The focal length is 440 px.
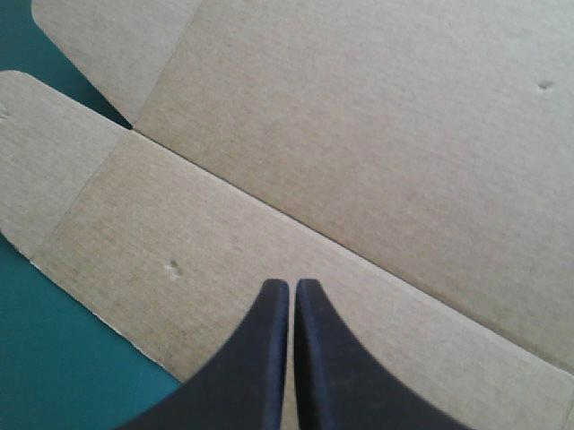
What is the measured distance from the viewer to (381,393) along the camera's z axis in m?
0.069

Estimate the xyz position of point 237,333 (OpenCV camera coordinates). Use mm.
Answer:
(-10, 28, 89)

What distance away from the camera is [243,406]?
6.4 centimetres

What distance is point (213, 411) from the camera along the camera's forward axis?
63 millimetres

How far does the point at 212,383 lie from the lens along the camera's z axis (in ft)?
0.234

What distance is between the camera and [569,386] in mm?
209

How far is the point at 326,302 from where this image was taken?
0.334ft

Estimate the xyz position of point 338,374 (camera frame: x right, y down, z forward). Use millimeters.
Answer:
(9, 30, 75)

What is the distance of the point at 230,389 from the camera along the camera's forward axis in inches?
2.74

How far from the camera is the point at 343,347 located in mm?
84

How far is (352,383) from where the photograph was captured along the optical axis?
0.072m

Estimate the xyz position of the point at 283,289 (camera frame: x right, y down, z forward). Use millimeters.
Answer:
(-1, 24, 110)
